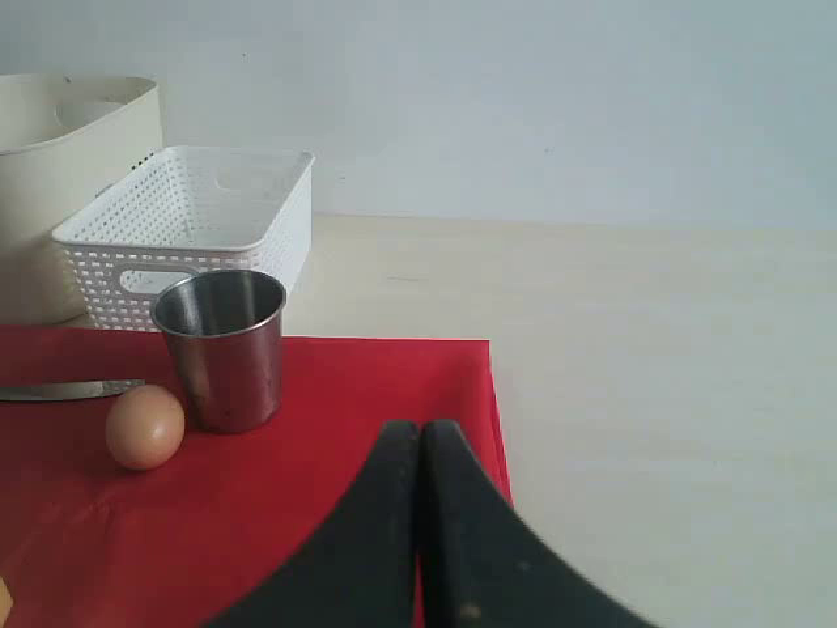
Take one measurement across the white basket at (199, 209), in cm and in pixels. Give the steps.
True span ≈ 20.4 cm
Opposite edges: (72, 265), (310, 195)
Span in pixels = √((310 - 72)² + (265 - 195)²) = 248 px
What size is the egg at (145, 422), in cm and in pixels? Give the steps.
True span ≈ 4.9 cm
Opposite edges: (145, 385), (145, 469)
Span in pixels = 469 - 385 = 84 px
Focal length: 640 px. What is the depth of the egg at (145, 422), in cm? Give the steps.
Distance from the camera = focal length · true span / span in pixels = 640 · 4.9 / 84 = 37.3 cm
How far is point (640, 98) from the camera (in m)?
0.620
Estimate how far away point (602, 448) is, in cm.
40.3
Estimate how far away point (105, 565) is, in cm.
31.9
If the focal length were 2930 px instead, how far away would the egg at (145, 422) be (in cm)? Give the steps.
Distance from the camera = focal length · true span / span in pixels = 2930 · 4.9 / 84 = 170.9 cm
